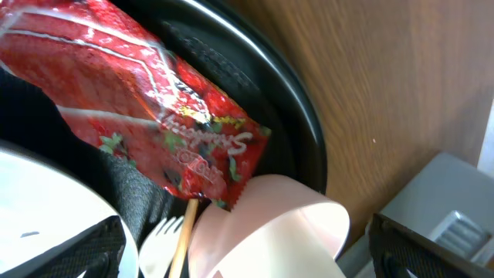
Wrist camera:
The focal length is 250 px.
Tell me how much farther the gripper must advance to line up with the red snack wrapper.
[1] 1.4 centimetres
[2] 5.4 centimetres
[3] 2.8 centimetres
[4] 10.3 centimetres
3
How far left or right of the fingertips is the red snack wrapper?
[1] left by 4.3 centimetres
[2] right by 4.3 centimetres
1
